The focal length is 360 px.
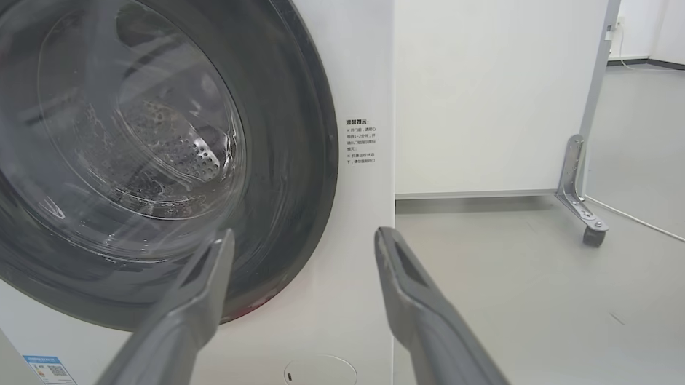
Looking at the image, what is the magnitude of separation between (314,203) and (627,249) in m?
0.952

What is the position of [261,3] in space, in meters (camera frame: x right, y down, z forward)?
(-0.072, -0.166, 0.326)

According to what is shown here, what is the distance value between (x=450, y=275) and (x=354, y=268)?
0.535m

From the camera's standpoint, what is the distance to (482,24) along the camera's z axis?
939 mm

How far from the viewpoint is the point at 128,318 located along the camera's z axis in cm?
44.5

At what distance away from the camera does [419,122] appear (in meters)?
1.058

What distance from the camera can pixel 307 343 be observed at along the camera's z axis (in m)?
0.503

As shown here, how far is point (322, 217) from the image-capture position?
40.5 cm

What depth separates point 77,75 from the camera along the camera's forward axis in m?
0.398

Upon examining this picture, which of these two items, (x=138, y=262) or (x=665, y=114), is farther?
(x=665, y=114)

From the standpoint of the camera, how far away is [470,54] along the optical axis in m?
0.971

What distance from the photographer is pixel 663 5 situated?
2388 mm

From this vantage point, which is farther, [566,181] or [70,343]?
[566,181]

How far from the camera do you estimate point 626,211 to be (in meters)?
1.104

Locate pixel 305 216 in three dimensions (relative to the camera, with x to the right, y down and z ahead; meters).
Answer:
(-0.042, 0.027, 0.402)

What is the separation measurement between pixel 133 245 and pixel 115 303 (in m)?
0.082

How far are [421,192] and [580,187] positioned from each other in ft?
1.556

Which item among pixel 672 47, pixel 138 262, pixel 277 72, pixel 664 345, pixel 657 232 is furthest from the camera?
pixel 672 47

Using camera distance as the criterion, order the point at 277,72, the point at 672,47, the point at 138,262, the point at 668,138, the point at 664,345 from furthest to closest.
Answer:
the point at 672,47 → the point at 668,138 → the point at 664,345 → the point at 138,262 → the point at 277,72

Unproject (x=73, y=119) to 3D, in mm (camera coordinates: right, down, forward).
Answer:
(-329, -90, 422)

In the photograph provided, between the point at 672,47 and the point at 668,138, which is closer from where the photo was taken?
the point at 668,138

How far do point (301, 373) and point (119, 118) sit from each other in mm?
441

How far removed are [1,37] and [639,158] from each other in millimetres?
1829
